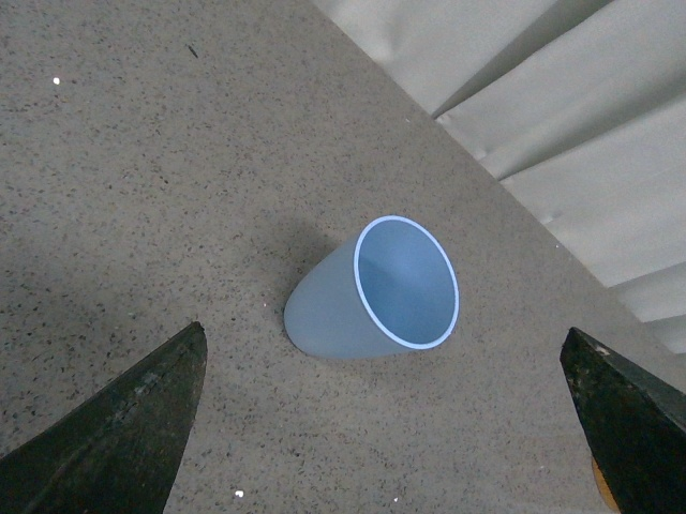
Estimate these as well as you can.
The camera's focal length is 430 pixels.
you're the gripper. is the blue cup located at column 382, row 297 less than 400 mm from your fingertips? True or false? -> True
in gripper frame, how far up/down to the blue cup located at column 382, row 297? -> Down: 104 mm
